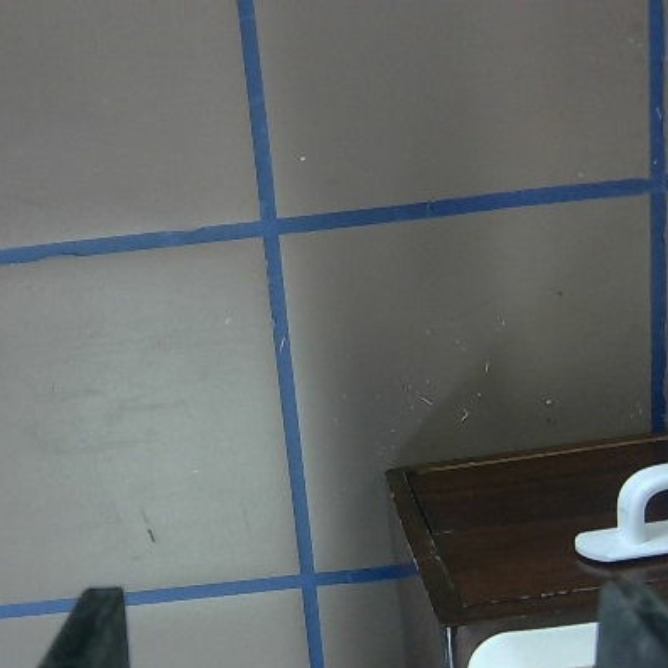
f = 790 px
<question>How far is the handle from me, looking through this camera?
(A) 35.0 cm
(B) 52.2 cm
(C) 77.7 cm
(D) 115.7 cm</question>
<answer>(A)</answer>
<question>Relative to the TCP, is the handle off to the right?
(A) No
(B) Yes</question>
<answer>(B)</answer>
